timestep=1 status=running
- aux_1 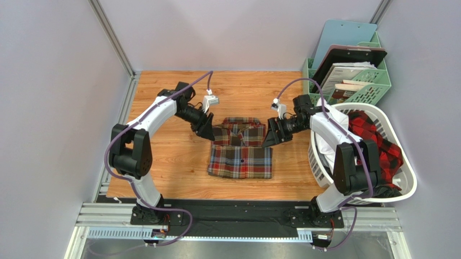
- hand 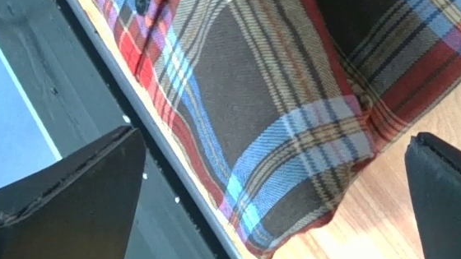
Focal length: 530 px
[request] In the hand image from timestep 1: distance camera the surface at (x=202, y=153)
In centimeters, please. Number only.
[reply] 22.9
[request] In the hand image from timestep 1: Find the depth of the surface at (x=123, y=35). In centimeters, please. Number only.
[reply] 26.1
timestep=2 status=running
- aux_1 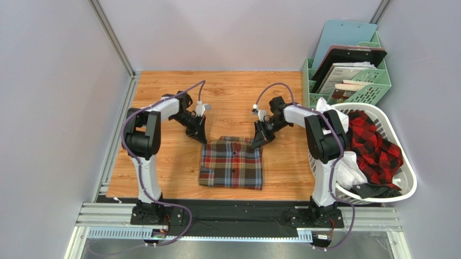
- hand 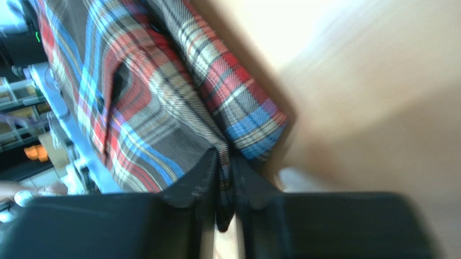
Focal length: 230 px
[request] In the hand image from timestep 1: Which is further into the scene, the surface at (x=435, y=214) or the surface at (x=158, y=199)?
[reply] surface at (x=158, y=199)
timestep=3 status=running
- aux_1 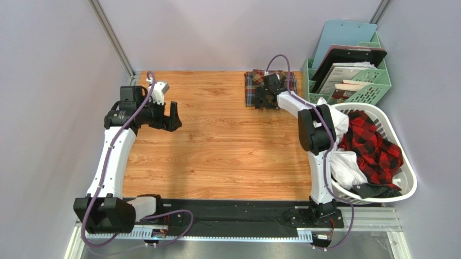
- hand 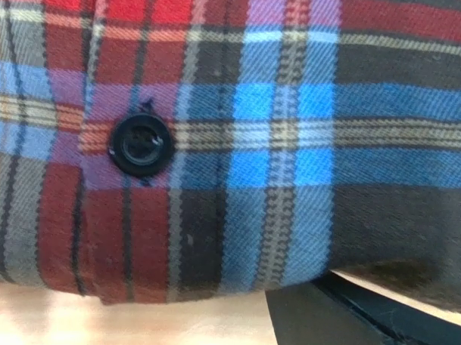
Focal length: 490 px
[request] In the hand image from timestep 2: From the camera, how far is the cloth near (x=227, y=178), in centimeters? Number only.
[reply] 12.8
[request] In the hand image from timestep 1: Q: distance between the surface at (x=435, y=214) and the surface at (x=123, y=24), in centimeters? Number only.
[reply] 18.4
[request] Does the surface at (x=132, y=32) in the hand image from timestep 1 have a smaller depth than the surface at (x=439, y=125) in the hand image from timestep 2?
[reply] Nope
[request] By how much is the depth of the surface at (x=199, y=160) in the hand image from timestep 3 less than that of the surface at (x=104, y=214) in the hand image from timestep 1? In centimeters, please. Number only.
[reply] 2.2
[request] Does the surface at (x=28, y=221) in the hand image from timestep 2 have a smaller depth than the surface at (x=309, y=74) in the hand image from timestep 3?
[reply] Yep
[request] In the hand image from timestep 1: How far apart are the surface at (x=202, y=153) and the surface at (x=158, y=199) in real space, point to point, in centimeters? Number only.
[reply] 18.2
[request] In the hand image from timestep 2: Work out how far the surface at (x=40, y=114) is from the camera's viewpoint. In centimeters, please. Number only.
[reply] 401.2
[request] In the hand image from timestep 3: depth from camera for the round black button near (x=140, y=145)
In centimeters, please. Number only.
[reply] 10.2
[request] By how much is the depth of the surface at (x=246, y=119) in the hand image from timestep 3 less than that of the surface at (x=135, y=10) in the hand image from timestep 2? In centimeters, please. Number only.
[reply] 2.9
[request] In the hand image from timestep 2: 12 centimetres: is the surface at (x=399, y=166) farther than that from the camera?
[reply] Nope
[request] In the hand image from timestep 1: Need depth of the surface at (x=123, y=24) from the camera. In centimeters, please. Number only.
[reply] 25.8
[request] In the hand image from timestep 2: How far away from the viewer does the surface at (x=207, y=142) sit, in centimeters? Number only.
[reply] 12.9
